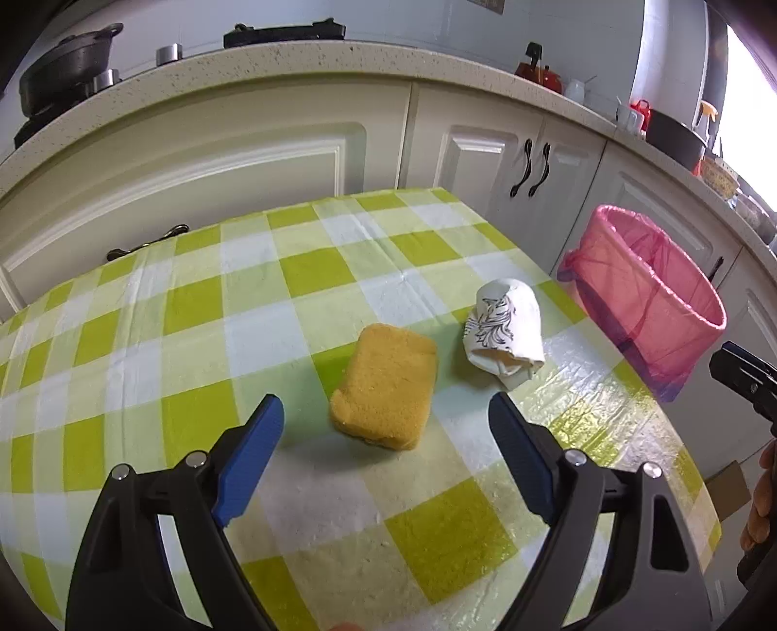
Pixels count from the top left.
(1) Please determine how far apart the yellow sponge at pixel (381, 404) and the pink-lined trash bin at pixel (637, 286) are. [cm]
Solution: Close to 26.7 cm.
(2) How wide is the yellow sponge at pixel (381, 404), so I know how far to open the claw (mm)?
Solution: I'd estimate 48 mm.
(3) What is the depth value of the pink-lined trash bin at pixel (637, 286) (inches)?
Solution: Looks like 8.5 in.
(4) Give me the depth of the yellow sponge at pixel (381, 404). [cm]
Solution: About 14.6 cm.
